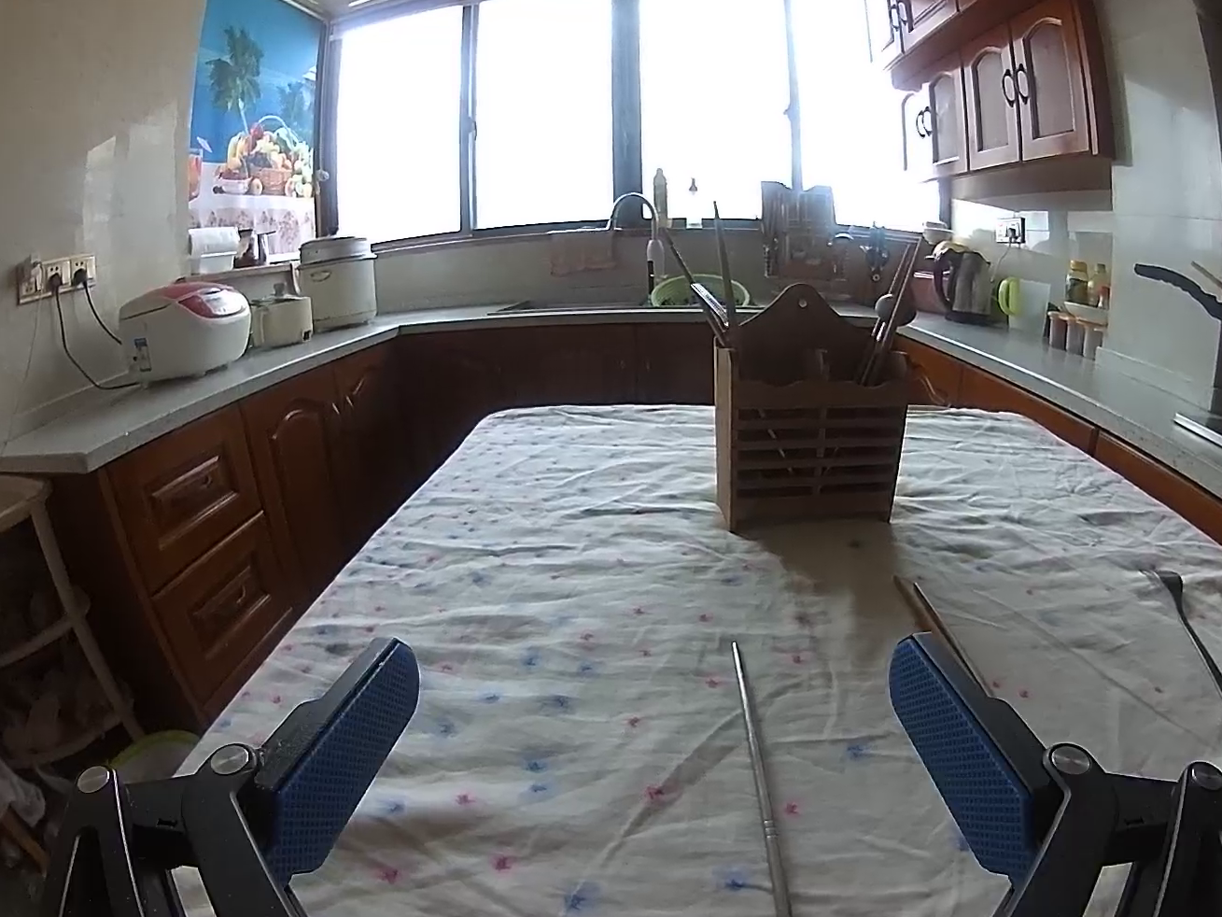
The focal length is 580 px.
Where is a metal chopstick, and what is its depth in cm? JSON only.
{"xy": [770, 841], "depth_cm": 18.9}
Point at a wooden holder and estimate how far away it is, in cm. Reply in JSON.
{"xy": [812, 439], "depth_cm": 42.4}
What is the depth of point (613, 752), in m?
0.239
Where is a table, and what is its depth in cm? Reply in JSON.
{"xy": [583, 532], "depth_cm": 44.1}
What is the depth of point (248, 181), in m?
1.539
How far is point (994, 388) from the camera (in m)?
0.947
